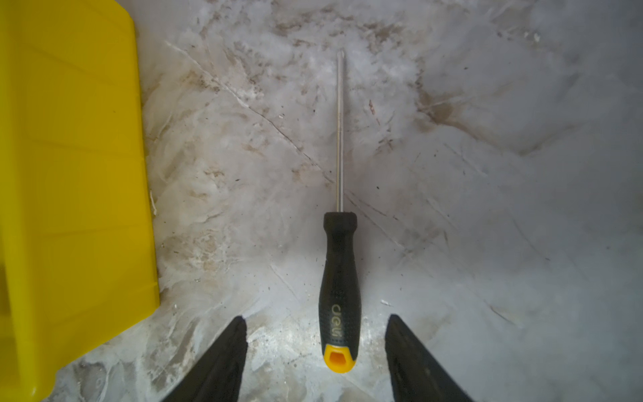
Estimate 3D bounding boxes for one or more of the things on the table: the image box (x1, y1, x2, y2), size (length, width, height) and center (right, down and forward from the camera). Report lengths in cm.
black screwdriver: [319, 50, 361, 373], [17.1, 2.3, 2.6], [1.2, 0.4, 13.8] cm

